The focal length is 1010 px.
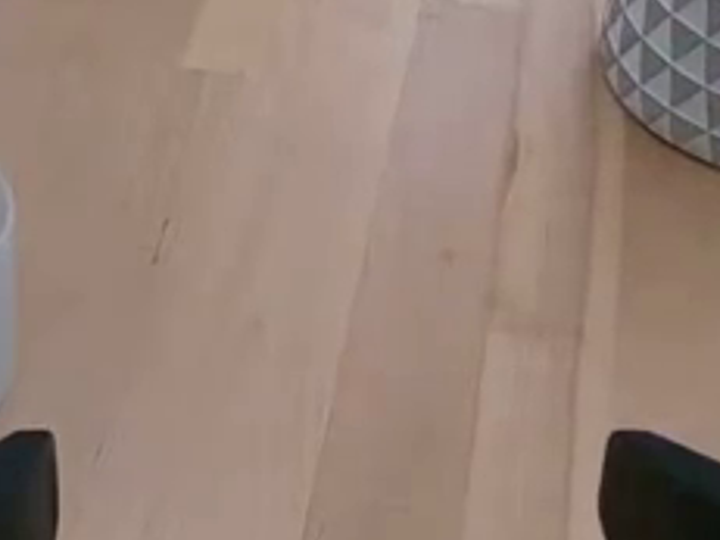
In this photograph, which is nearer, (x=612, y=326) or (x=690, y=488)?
(x=690, y=488)

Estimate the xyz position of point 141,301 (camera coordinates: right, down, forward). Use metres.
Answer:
(-0.078, 0.011, 0.352)

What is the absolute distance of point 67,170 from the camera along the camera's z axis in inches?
15.22

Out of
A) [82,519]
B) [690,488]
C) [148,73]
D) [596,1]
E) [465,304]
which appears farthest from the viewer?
[596,1]

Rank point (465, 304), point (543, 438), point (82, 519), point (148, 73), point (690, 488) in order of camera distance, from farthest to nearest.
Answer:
point (148, 73), point (465, 304), point (543, 438), point (82, 519), point (690, 488)

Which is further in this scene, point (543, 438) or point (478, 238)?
point (478, 238)

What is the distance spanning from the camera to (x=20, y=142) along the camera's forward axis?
392mm

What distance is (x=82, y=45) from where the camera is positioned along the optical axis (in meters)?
0.43

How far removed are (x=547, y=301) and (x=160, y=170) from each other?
15.5cm

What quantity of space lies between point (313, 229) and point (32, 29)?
163 mm

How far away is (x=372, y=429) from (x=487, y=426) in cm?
3.9

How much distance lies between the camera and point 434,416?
1.115ft

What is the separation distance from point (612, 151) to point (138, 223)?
19.9 centimetres

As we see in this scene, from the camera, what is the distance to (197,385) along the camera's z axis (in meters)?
0.33

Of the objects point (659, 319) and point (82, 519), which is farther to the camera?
point (659, 319)

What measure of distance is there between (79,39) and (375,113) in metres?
0.13

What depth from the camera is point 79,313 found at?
0.34 m

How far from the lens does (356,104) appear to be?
43.3 centimetres

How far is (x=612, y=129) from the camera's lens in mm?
445

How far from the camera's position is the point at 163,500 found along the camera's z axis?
0.30 meters

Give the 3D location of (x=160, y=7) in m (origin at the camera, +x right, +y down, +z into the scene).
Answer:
(-0.091, -0.118, 0.456)

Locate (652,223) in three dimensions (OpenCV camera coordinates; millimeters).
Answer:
(113, -18, 413)
